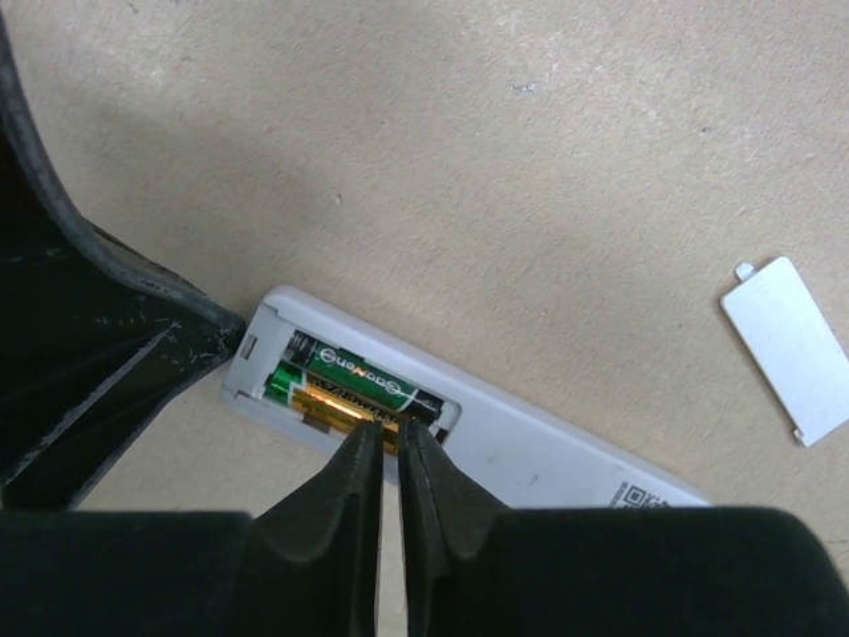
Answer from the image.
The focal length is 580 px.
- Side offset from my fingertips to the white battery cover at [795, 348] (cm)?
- Should be 12.6 centimetres to the right.
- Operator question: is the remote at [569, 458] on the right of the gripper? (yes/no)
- Yes
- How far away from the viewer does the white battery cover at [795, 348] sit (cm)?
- Somewhere near 17.9 centimetres.
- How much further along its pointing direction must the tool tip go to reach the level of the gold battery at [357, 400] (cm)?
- Looks like 1.0 centimetres.
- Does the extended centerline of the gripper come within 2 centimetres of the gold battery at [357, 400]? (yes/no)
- Yes
